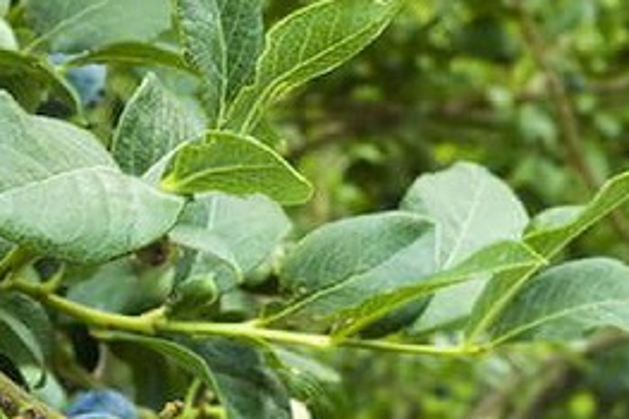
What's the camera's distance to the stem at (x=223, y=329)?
14.0 inches.
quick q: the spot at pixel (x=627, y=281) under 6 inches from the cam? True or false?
False.
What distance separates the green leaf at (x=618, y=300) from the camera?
14.6 inches.
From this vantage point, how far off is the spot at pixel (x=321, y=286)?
14.0 inches.
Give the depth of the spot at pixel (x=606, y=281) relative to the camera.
14.6 inches.
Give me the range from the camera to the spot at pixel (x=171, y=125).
12.9 inches.
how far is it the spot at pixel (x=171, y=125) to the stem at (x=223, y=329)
1.4 inches.
